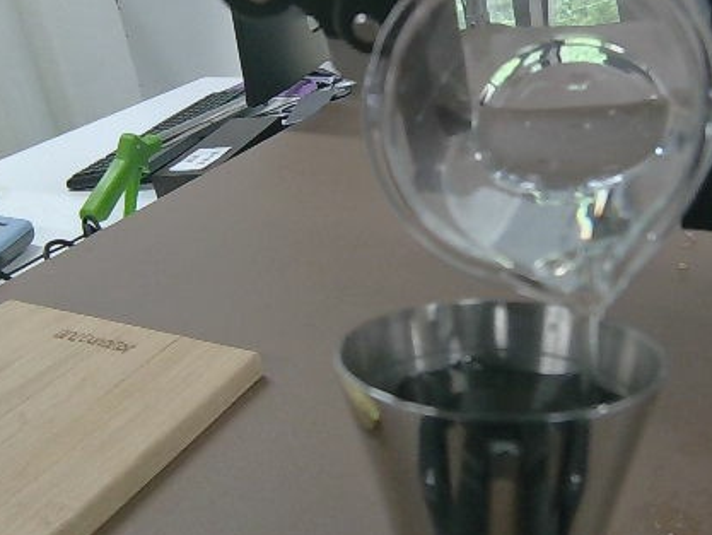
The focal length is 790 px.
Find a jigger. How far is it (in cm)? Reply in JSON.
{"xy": [514, 435], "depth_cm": 9.4}
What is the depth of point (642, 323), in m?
0.49
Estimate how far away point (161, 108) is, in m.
1.56
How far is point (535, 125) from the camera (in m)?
0.12
